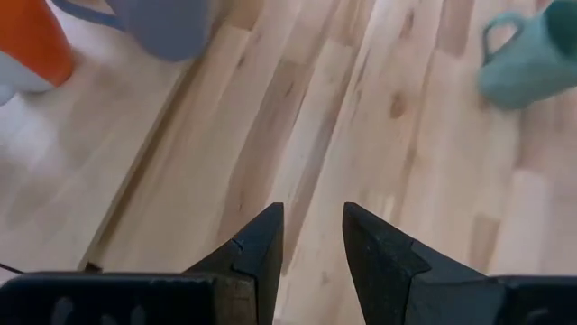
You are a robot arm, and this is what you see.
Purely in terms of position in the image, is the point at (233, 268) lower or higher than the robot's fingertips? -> Lower.
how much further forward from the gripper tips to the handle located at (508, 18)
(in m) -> 0.241 m.
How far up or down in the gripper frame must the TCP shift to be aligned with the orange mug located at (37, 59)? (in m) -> Up: 0.056 m.
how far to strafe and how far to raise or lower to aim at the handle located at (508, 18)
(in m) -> Right: 0.217 m and up: 0.097 m.
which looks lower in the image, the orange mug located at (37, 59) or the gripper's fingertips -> The gripper's fingertips.
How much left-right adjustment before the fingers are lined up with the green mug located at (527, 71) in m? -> Right: 0.239 m.
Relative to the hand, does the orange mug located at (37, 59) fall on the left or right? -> Left.
